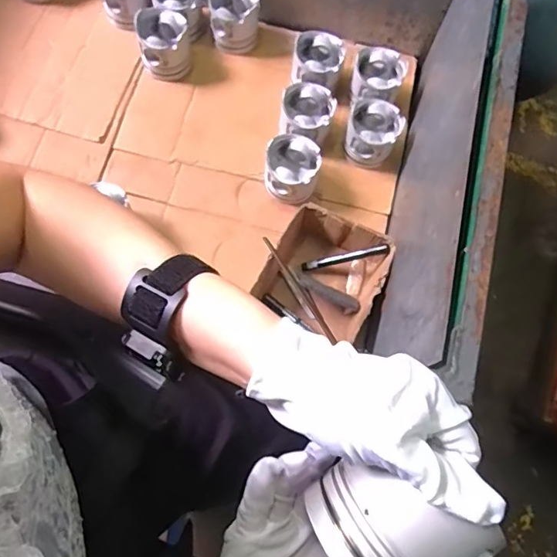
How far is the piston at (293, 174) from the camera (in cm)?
85.1
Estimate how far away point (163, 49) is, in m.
0.869
